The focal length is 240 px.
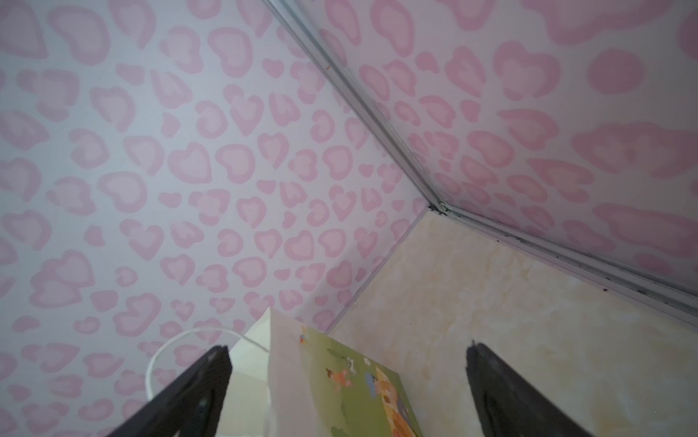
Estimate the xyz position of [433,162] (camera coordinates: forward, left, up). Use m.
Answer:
(0.525, -0.186, 0.113)

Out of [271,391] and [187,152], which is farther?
[187,152]

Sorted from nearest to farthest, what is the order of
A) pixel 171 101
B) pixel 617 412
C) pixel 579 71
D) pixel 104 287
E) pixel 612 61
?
pixel 612 61, pixel 579 71, pixel 617 412, pixel 171 101, pixel 104 287

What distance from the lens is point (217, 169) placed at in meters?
0.47

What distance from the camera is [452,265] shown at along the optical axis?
0.47 metres

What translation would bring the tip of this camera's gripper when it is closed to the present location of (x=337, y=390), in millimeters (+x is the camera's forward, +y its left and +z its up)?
(187, 10, -134)

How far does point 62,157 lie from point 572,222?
0.80 meters

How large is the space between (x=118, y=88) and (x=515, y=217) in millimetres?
717

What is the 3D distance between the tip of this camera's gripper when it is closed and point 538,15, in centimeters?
27.3

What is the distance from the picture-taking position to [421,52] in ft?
1.01

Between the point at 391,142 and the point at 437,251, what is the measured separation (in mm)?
242

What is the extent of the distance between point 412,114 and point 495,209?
242 millimetres

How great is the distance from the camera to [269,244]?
543mm

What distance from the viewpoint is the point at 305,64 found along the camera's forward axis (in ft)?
1.53

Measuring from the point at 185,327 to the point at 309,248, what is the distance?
0.31 metres

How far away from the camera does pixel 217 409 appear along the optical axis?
0.09 metres

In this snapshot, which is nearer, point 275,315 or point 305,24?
point 275,315

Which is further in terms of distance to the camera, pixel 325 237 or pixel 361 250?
pixel 361 250

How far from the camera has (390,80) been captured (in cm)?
40.1

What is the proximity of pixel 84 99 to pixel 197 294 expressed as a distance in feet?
1.21

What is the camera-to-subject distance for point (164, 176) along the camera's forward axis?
0.45 metres

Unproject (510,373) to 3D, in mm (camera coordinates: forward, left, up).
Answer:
(74, -50, -44)

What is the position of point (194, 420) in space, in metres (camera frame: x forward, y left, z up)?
(0.078, 0.049, -0.060)

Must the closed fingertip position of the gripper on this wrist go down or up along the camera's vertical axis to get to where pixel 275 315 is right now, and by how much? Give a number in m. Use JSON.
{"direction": "down", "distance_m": 0.061}

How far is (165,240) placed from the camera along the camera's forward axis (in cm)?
47.6

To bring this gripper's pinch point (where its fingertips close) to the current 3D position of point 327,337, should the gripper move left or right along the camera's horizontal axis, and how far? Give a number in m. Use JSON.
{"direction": "left", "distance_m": 0.026}

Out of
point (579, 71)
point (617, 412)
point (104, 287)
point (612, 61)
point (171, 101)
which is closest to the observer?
point (612, 61)
